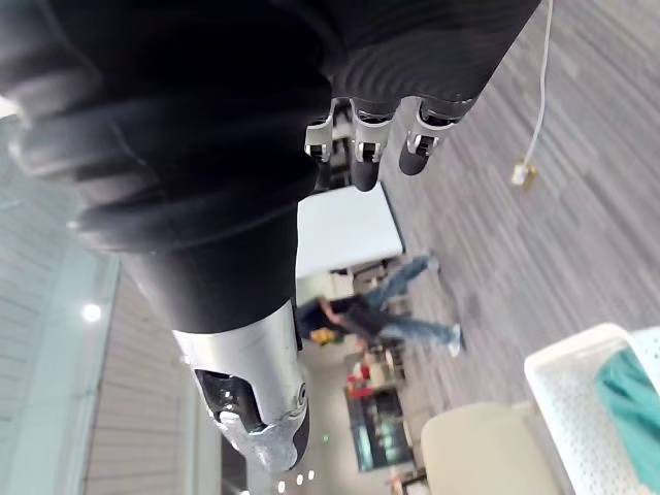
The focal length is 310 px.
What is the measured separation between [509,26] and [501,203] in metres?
1.51

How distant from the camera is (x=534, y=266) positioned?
1246 millimetres

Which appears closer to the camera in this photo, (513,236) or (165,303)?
(165,303)

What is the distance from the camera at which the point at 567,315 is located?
1.12m

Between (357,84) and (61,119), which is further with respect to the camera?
(357,84)

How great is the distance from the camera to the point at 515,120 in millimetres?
1145

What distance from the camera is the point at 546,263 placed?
1.17m

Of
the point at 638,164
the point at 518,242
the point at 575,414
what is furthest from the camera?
the point at 518,242

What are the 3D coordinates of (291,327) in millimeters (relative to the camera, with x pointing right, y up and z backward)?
(-8, -17, -77)

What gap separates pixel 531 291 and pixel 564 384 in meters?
0.99

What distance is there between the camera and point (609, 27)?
2.361ft

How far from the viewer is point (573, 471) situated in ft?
1.38

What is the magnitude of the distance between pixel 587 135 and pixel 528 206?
364 millimetres

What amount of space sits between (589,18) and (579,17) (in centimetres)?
3.9

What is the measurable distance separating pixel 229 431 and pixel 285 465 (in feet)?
0.08

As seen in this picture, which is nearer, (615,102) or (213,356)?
(213,356)

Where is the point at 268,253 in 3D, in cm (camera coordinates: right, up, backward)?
(-1.1, 0.1, -6.2)

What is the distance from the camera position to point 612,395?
1.313ft

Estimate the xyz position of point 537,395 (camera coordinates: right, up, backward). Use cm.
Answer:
(32.4, -20.4, -46.9)

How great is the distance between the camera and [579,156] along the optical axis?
911 millimetres

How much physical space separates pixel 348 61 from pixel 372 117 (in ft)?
0.23

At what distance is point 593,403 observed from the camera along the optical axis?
431mm

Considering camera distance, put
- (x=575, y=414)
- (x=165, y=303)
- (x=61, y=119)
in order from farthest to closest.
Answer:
(x=575, y=414)
(x=165, y=303)
(x=61, y=119)
